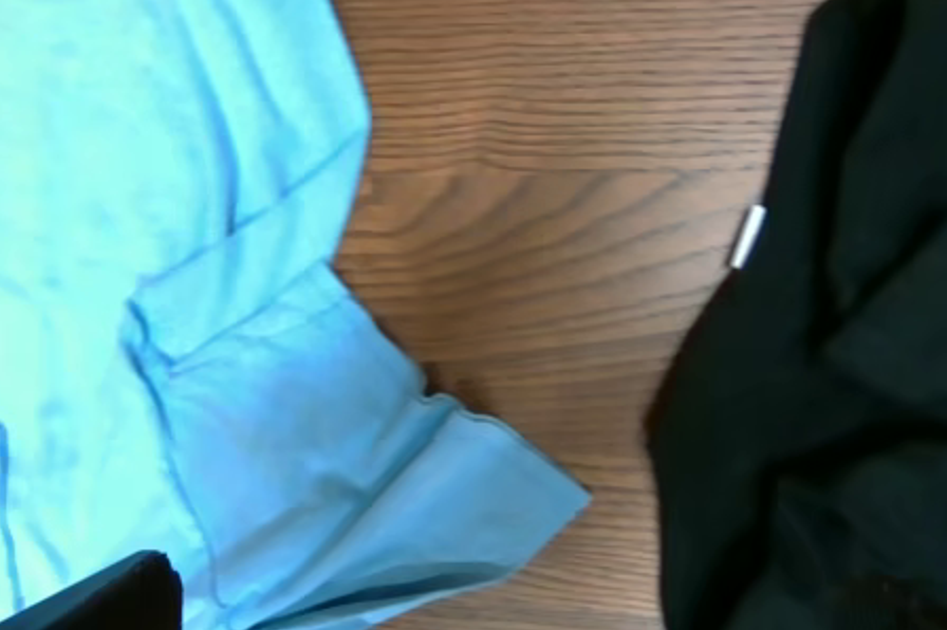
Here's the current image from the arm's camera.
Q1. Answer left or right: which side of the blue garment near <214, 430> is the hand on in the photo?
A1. right

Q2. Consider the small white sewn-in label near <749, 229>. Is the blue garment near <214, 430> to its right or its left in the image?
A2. left

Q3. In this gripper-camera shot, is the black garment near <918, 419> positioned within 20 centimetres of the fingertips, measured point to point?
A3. no

